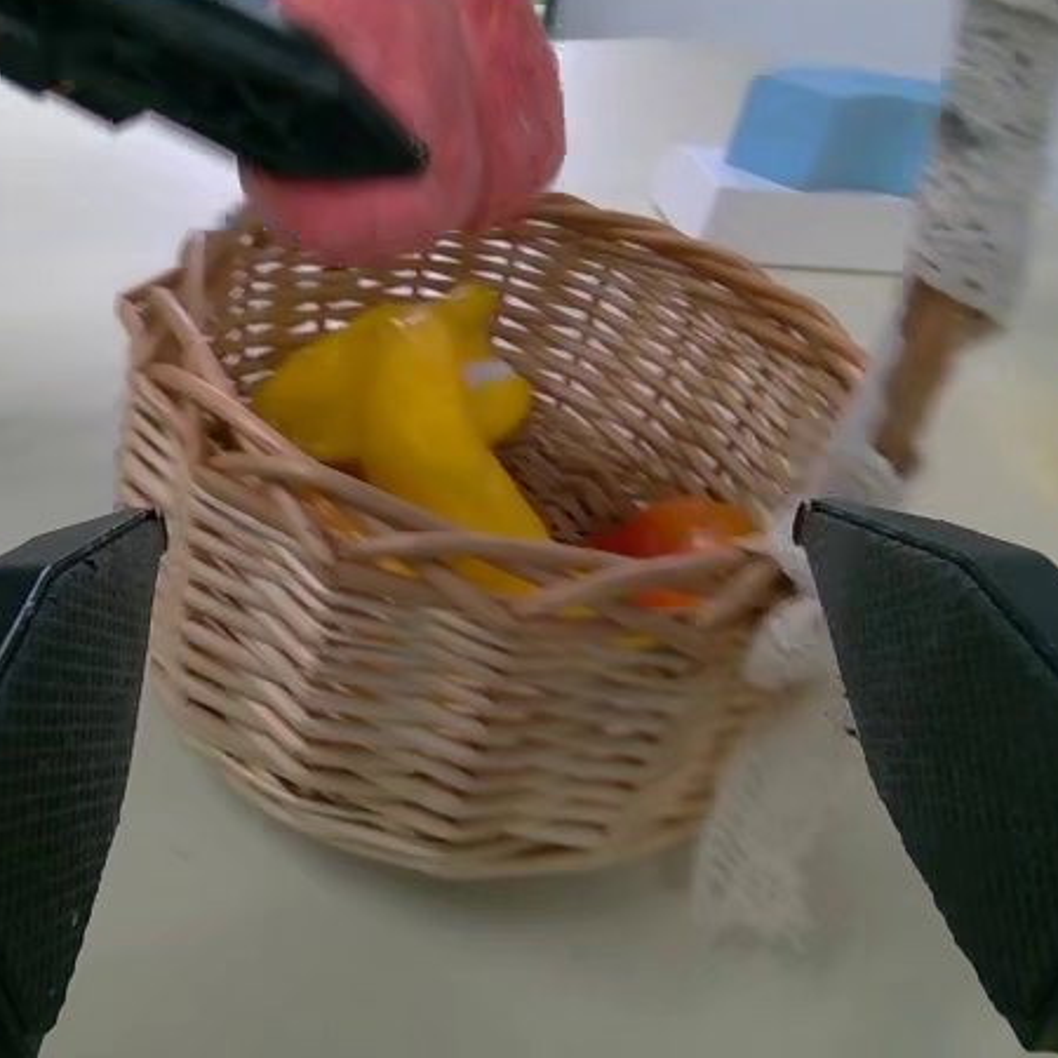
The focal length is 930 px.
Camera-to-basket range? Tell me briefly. That's 178 mm.
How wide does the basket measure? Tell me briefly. Approximately 134 mm.
